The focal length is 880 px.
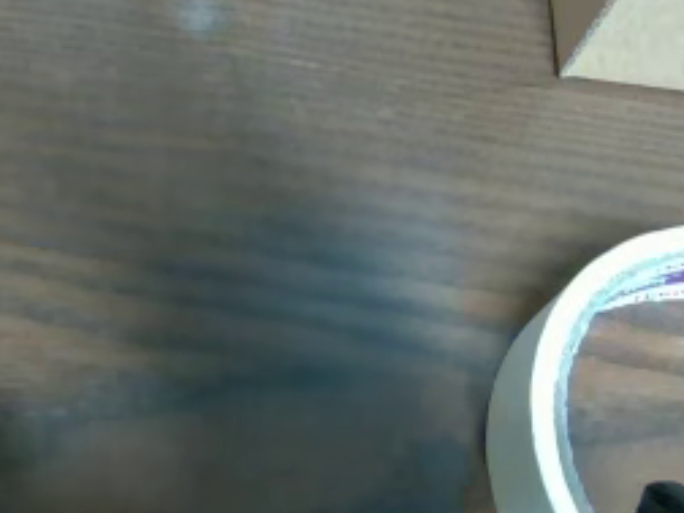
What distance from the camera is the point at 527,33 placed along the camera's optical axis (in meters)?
0.24

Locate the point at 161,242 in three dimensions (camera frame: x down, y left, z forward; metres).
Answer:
(-0.003, 0.040, 0.193)

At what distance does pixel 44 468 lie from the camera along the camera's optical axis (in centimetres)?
16.8

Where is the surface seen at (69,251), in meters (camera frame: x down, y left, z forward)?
(-0.001, 0.060, 0.187)

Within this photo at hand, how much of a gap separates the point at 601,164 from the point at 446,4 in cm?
5.8

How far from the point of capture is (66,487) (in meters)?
0.17

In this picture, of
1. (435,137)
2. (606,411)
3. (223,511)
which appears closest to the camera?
(223,511)

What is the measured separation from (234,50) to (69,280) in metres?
0.07

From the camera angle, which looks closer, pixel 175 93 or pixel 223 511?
pixel 223 511

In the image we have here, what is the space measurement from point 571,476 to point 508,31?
0.12 metres

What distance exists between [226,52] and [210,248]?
0.05m

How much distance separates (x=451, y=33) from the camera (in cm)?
23.3

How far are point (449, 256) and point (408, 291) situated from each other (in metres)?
0.01

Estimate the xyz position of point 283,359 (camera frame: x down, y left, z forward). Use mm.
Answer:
(22, 13, 187)

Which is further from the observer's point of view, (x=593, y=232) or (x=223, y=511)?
(x=593, y=232)

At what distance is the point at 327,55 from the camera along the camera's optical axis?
8.77 inches

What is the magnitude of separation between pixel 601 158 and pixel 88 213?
4.90 inches

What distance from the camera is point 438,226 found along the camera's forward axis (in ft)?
0.68

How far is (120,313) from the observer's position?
0.18 metres

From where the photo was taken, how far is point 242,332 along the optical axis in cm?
18.8

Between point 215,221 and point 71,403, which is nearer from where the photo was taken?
point 71,403

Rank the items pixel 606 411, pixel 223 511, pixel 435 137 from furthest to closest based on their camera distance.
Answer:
pixel 435 137 > pixel 606 411 > pixel 223 511

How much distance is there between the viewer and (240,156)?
0.21m
